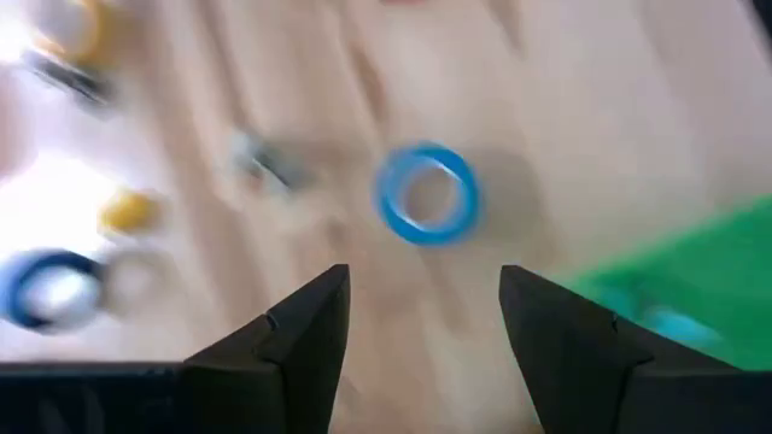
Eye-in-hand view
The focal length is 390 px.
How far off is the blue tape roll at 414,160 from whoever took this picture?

roughly 254 mm

